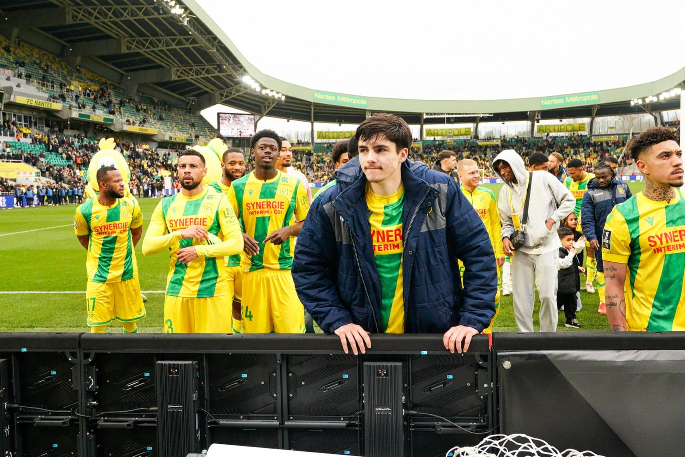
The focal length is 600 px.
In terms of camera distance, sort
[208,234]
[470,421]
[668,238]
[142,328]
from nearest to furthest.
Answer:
1. [470,421]
2. [668,238]
3. [208,234]
4. [142,328]

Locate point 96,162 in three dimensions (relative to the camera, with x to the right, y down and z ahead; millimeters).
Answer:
(-2480, -656, 6044)

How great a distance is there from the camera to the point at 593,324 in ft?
23.6

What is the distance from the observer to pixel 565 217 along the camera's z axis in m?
5.70

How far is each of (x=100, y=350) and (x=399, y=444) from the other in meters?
1.30

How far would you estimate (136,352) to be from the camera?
2484 millimetres

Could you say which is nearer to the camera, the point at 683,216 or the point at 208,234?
the point at 683,216

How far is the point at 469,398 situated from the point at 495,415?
0.12 m

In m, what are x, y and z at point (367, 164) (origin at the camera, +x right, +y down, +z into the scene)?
(0.11, -0.28, 2.63)

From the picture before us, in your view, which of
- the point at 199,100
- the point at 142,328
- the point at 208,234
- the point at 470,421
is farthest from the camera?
the point at 199,100

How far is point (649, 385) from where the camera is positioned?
2.20 m

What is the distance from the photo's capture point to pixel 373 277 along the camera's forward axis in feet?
8.79

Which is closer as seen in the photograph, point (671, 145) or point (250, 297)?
point (671, 145)

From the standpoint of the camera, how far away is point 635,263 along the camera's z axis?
348cm

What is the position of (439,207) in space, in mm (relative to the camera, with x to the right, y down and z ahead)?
(434, -91, 2687)

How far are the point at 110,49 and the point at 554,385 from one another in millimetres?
50197

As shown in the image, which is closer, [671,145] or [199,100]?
[671,145]

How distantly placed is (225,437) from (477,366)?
109cm

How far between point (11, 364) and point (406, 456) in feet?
5.60

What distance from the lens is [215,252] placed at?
4493 millimetres

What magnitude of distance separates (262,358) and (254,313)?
2816 millimetres

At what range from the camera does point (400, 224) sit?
2.74m

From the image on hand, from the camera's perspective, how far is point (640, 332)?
2297 millimetres
